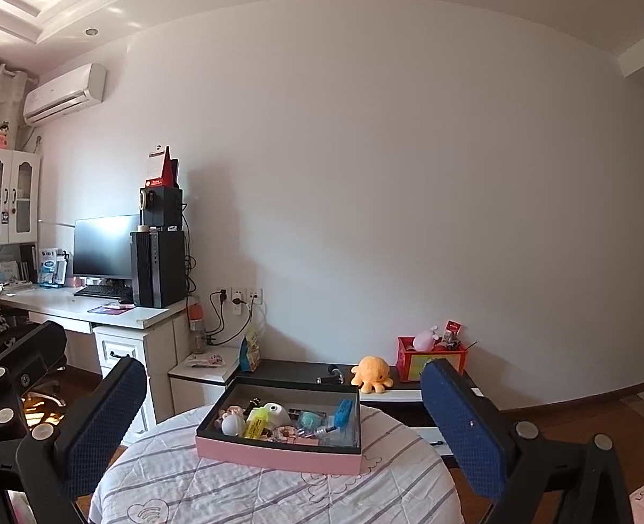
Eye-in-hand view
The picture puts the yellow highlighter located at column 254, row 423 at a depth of 0.5 metres.
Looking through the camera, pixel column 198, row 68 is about 1.7 metres away.
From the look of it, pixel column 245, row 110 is 1.7 metres from the camera.
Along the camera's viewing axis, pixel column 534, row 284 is 1.6 metres out.
